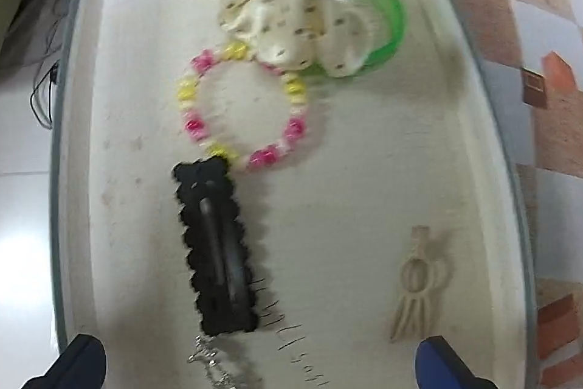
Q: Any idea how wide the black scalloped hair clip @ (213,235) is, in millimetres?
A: 27mm
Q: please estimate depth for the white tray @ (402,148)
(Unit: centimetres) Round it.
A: 18cm
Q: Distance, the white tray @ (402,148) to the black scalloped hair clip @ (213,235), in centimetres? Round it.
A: 10cm
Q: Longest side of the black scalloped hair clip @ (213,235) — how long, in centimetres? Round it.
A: 8cm
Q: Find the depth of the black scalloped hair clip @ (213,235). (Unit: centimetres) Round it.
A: 17cm
